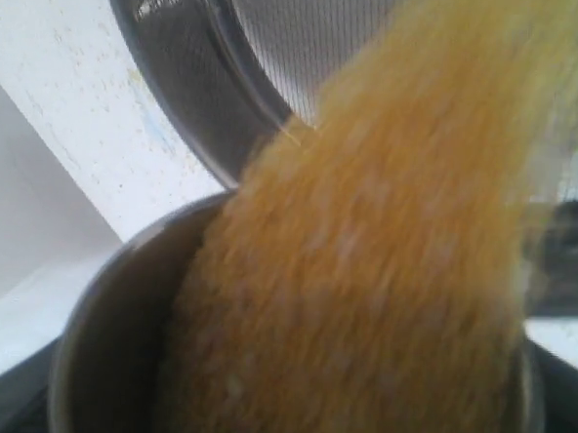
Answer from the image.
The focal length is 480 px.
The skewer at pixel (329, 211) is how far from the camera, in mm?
not in frame

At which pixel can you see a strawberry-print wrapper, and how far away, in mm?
not in view

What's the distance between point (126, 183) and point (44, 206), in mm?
around 139 mm

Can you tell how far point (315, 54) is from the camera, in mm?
around 191 mm

